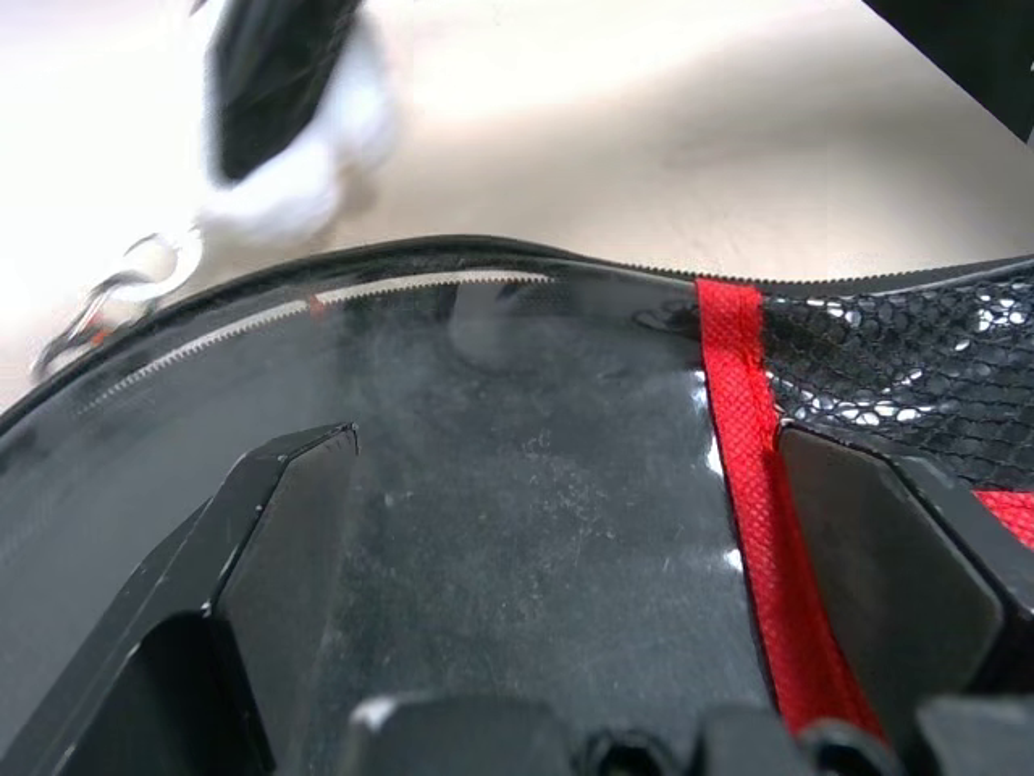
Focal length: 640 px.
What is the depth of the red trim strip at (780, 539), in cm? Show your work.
True size ≈ 7.4 cm
Edges: (708, 281), (829, 715)
Size in the image = sqrt((829 - 708)^2 + (715 - 281)^2) = 451 px
Distance from the camera = focal length * true size / size in the image = 640 * 7.4 / 451 = 10.5 cm
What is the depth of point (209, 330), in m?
0.13
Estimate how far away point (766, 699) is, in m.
0.09
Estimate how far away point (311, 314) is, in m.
0.13
